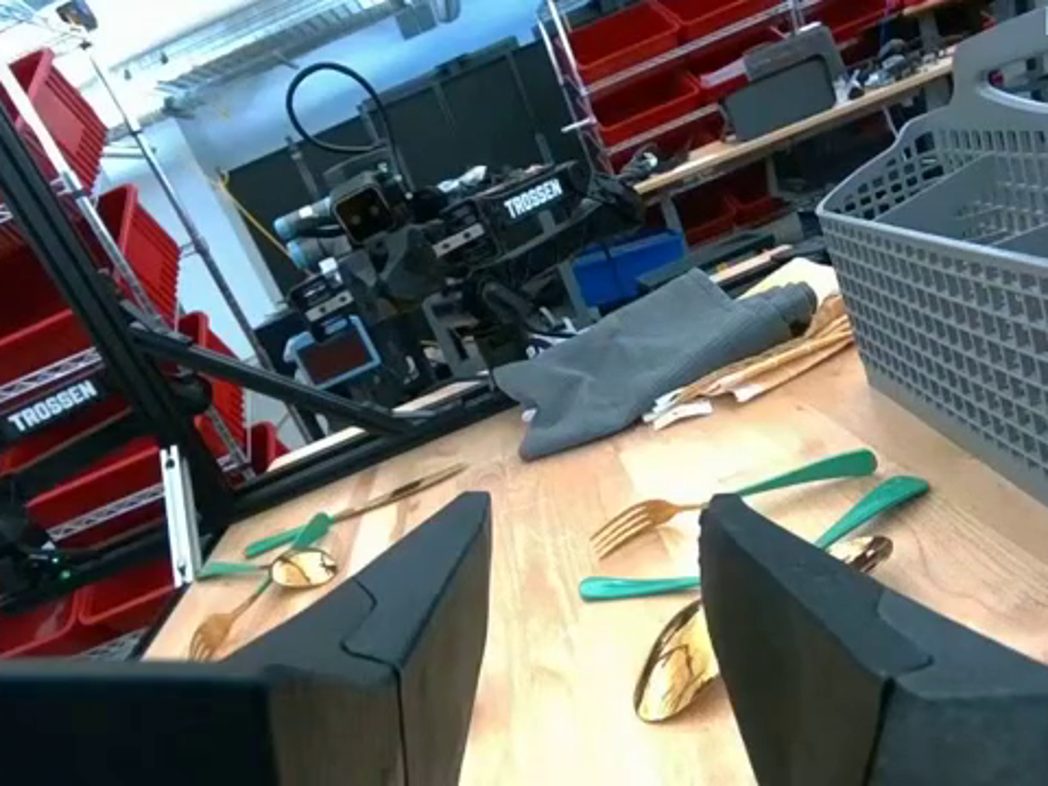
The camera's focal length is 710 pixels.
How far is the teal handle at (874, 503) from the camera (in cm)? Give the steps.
True size ≈ 5.9 cm
Opposite edges: (825, 531), (920, 478)
Size in the image = √((920 − 825)² + (531 − 478)²) = 109 px
Distance = focal length × true size ÷ size in the image = 710 × 5.9 ÷ 109 = 38.4 cm
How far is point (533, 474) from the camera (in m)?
0.610
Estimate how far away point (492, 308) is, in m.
0.716
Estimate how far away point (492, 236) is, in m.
0.623
